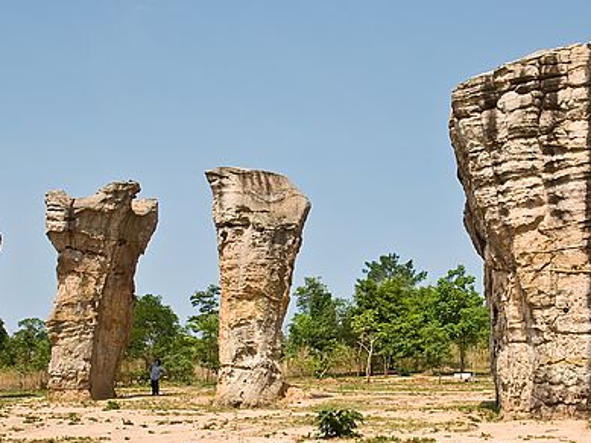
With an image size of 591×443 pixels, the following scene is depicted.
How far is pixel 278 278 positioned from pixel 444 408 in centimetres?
653

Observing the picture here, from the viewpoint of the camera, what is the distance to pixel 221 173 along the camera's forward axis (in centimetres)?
2673

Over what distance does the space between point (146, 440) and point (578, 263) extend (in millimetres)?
9804

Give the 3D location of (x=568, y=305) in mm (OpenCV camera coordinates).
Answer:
(6024, 1821, 18665)

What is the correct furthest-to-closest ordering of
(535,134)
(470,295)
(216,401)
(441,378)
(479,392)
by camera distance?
(470,295), (441,378), (479,392), (216,401), (535,134)

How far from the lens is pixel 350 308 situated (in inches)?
2013

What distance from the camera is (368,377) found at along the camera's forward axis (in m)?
41.5

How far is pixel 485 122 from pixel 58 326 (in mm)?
17592

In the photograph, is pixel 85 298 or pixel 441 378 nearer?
pixel 85 298

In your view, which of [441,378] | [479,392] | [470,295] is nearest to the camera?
[479,392]

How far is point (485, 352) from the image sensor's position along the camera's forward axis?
160 feet

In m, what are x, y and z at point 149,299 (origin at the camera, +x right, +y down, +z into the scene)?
(-8.20, 4.55, 51.55)

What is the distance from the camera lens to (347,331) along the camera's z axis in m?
49.4

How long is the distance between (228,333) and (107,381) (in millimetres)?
8151

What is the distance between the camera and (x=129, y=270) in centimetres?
3311

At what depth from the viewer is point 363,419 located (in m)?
19.5

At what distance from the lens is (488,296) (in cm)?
2369

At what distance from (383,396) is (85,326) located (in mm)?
10729

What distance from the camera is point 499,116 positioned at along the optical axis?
20.8 metres

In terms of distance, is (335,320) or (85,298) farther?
(335,320)

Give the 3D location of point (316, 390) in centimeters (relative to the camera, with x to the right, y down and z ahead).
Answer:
(78, 625, 3212)

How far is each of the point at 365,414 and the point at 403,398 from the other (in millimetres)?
7155
